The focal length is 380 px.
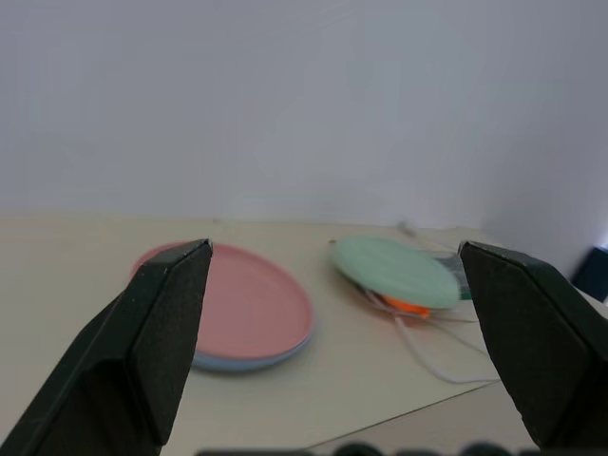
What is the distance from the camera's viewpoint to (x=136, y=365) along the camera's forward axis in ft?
0.198

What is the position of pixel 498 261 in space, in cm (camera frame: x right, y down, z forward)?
(4.4, 0.7, 8.4)

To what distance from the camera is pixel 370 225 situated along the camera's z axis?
2.636ft

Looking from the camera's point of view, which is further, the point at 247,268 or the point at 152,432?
the point at 247,268

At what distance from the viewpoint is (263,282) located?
452 millimetres

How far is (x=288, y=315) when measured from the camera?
41.0 cm

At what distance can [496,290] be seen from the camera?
0.277ft

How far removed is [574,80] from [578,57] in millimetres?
52

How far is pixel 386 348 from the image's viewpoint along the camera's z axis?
16.90 inches

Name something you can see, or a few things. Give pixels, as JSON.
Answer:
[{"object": "green plate", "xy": [393, 270]}, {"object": "pink plate", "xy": [252, 309]}]

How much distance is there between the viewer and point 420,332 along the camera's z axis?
0.479m

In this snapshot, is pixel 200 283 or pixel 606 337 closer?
pixel 606 337

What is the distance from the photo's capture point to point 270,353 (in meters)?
0.332

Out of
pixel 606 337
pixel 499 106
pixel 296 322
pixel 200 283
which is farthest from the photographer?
pixel 499 106

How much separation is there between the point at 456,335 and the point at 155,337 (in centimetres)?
50.0

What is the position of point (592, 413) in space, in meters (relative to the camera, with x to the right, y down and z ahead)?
(0.048, 0.030, 0.061)

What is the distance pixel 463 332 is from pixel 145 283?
516 millimetres

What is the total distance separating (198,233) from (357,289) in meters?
0.245
